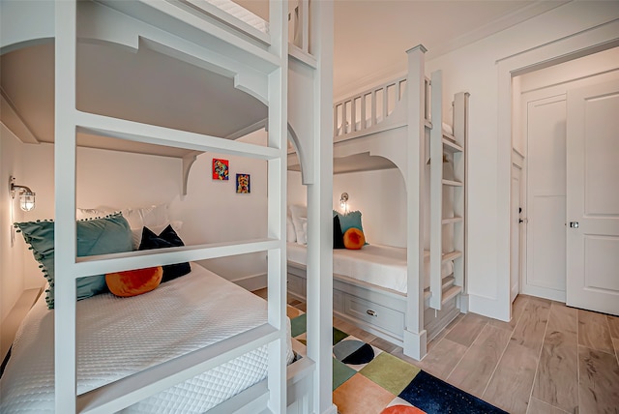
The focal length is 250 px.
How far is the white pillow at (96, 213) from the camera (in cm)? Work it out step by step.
Edges: (76, 213), (120, 211)
Actual size ≈ 36.5 cm
Size in pixels = √((120 − 76)² + (213 − 211)²) = 44 px
Depth = focal length × actual size ÷ size in pixels = 250 × 36.5 ÷ 44 = 207.4 cm
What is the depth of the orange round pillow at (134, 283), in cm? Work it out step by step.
Edges: (106, 285), (162, 277)
Actual size ≈ 33.0 cm
Size in pixels = √((162 − 106)² + (285 − 277)²) = 57 px
Depth = focal length × actual size ÷ size in pixels = 250 × 33.0 ÷ 57 = 144.7 cm
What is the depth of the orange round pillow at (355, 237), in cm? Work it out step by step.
Edges: (354, 227), (354, 249)
Actual size ≈ 25.5 cm
Size in pixels = 249 − 227 = 22 px
Depth = focal length × actual size ÷ size in pixels = 250 × 25.5 ÷ 22 = 289.8 cm
